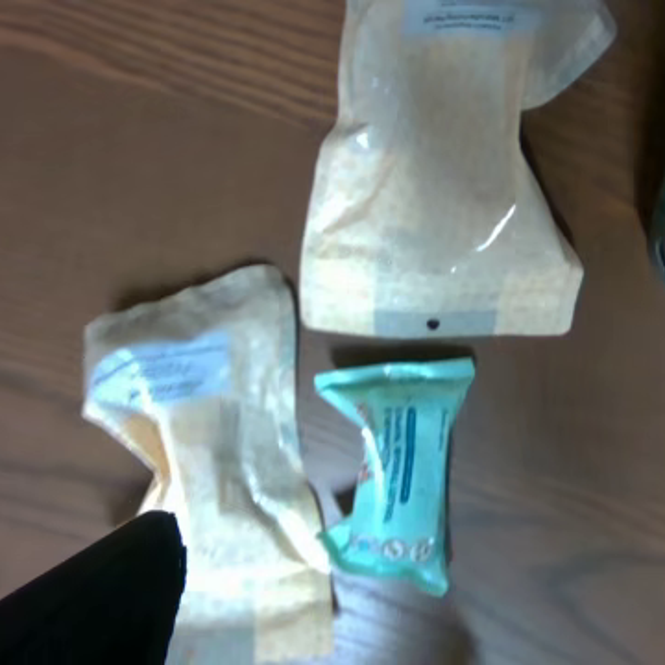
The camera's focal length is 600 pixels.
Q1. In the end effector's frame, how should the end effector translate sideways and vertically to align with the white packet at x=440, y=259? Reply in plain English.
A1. The sideways and vertical offset from the gripper's axis to the white packet at x=440, y=259 is 0.021m right and 0.032m down.

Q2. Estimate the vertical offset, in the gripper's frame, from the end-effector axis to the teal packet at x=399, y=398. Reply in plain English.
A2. In the gripper's own frame, the vertical correction needed to align with the teal packet at x=399, y=398 is 0.098m down.

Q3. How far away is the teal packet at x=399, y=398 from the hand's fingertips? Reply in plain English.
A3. The gap from the gripper tips to the teal packet at x=399, y=398 is around 0.222m.

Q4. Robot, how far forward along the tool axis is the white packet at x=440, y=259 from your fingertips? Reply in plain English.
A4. Only counting the approach direction, the white packet at x=440, y=259 is forward of the fingertip plane by 0.230m.

